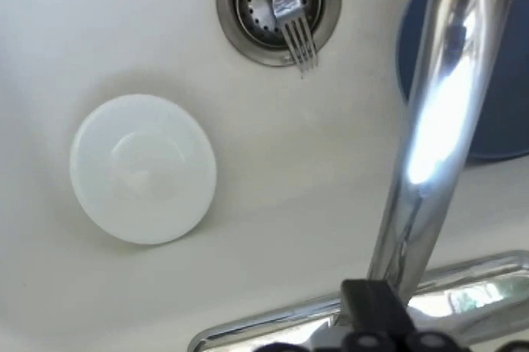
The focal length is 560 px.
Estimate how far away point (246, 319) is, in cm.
39.1
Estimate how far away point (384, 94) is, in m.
0.517
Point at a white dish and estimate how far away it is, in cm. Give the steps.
Location: (143, 162)
Edge pixels: (143, 94), (143, 244)
Apparent size = 244 - 94 = 150 px
Real size ~ 13.7 cm
Depth = focal length * real size / apparent size = 560 * 13.7 / 150 = 51.1 cm
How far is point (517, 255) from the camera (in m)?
0.361
